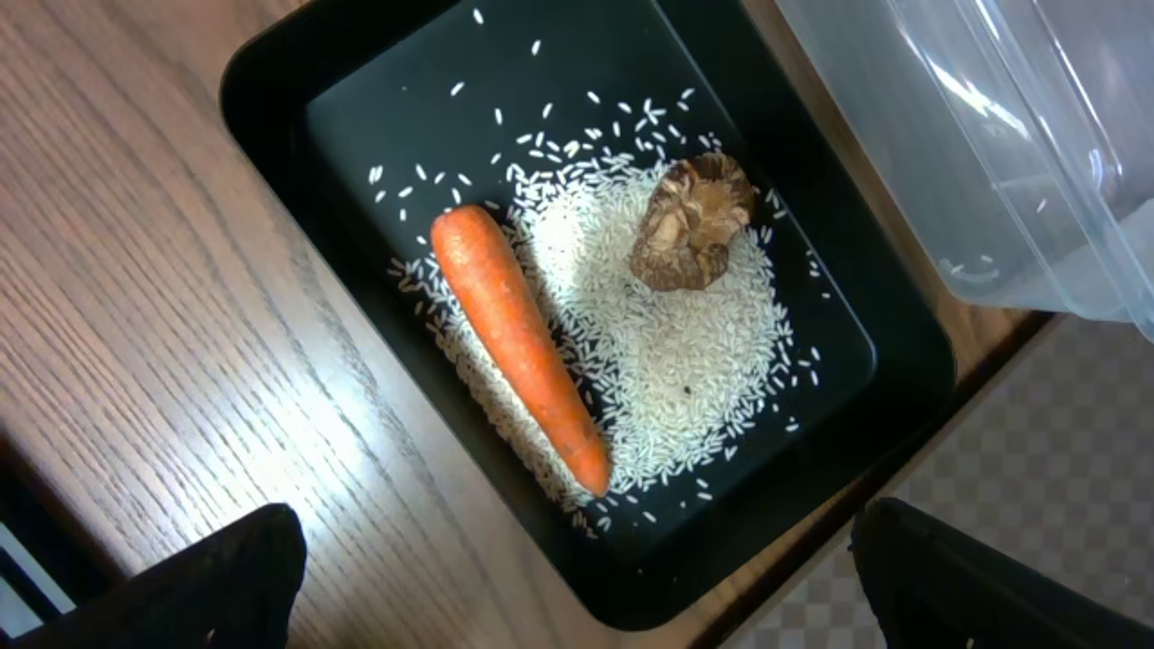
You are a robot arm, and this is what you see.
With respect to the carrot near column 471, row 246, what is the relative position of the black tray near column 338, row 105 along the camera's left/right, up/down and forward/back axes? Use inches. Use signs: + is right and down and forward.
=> [-2.4, -2.5, 0.8]
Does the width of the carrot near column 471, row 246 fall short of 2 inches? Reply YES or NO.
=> YES
